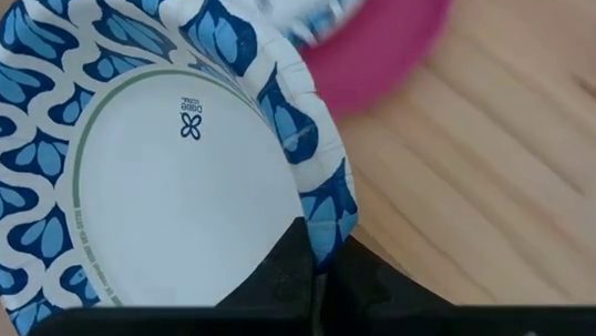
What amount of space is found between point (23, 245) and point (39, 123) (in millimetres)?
52

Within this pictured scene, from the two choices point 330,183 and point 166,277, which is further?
point 166,277

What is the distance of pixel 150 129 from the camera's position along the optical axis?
0.15m

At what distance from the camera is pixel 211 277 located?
0.15m

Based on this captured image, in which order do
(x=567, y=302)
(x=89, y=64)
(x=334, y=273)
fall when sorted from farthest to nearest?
(x=567, y=302)
(x=89, y=64)
(x=334, y=273)

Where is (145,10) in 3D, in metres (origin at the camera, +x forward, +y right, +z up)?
(0.102, -0.044, 0.046)

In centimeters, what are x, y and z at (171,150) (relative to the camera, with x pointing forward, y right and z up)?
(15.1, -5.4, 0.8)

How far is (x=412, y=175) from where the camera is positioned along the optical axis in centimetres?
26.9

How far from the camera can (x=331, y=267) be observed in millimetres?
81

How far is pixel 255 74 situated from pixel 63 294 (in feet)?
0.45

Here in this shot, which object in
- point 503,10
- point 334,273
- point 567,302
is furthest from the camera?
point 503,10

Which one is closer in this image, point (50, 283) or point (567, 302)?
point (50, 283)

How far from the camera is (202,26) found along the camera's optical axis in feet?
0.31

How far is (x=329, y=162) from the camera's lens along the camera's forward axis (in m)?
0.08

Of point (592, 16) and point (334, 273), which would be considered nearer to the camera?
point (334, 273)

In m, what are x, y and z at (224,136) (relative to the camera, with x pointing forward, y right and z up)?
(0.141, -0.029, 0.012)

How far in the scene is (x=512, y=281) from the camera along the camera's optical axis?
0.25 m

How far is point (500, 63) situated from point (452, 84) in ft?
0.11

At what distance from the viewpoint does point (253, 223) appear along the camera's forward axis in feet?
0.46

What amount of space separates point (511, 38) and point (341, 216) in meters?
0.24

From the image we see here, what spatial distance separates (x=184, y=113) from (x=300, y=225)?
7.7cm

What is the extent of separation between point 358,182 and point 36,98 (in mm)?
211

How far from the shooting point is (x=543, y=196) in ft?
0.80
